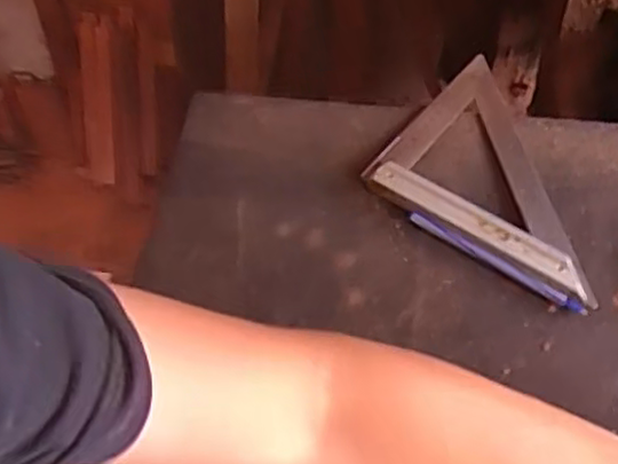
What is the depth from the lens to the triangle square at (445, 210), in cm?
59.6
